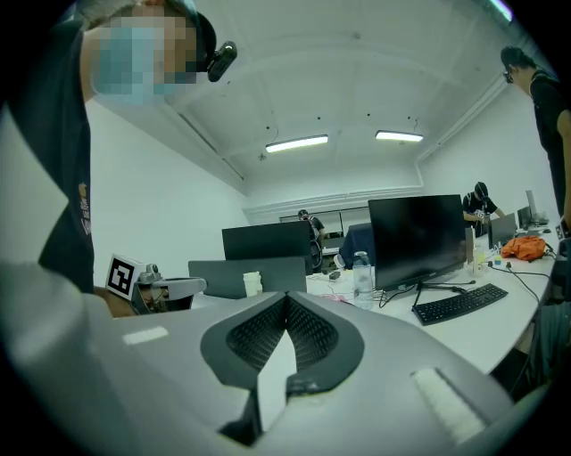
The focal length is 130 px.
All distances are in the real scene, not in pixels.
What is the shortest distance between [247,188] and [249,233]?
3.67 metres

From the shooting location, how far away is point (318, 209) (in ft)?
12.80

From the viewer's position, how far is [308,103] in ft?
6.51

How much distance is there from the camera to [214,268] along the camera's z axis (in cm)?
76.4

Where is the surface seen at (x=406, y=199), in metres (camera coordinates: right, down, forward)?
(0.503, -0.112, 0.456)

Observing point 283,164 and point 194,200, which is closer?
point 194,200

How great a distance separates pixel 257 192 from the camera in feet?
13.34

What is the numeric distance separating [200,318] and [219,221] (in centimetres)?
296.2

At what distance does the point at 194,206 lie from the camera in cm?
206.7

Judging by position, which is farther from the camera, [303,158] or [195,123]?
[303,158]

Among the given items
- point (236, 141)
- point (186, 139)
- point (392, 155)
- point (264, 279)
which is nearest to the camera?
point (264, 279)

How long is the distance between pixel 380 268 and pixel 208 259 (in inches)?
96.66

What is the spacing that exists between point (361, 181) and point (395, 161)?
4.416 feet

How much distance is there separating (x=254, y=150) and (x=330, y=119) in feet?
6.45

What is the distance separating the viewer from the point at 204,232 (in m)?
2.20

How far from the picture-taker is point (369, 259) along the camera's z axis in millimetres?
1196

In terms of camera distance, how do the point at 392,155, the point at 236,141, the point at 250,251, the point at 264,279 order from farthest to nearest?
the point at 392,155, the point at 236,141, the point at 250,251, the point at 264,279

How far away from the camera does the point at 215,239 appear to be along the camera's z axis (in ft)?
7.97

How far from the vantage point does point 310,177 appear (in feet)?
12.15

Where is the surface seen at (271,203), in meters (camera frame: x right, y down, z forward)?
(-0.442, -0.608, 3.657)

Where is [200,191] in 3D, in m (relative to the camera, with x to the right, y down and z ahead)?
(-1.661, -0.656, 2.254)

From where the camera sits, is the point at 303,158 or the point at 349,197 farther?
the point at 303,158

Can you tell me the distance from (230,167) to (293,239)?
3646 millimetres
